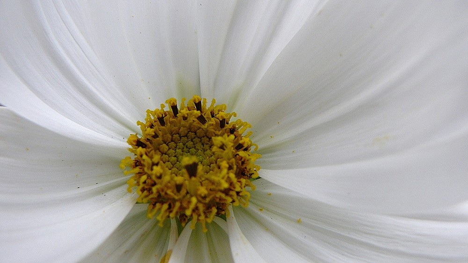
Input: how far away is the yellow disc floret seen at (191, 162) from the camera in this shot
I need it in inches. Answer in a sentence.
Output: The picture puts the yellow disc floret seen at (191, 162) at a depth of 2.8 inches.
Input: Need depth of the spot at (92, 119) from the camera. I need it in inches. Answer in a sentence.
Output: From the viewpoint of this photo, the spot at (92, 119) is 2.9 inches away.
Input: Find out if the spot at (466, 88) is farther than 1 inch from the camera
Output: Yes
Input: From the camera, how far is the spot at (349, 196) in inches? Answer in a sentence.
Output: The camera is separated from the spot at (349, 196) by 2.5 inches.
Input: what is distance of the spot at (194, 68) to the camera
I need it in inches. Answer in a sentence.
Output: From where the picture was taken, the spot at (194, 68) is about 3.1 inches away.
Input: Can you estimate how far the spot at (194, 68) is from the yellow disc floret seen at (191, 162) in inches? Answer in a sentence.
Output: Measured point to point, the yellow disc floret seen at (191, 162) and the spot at (194, 68) are 0.5 inches apart.
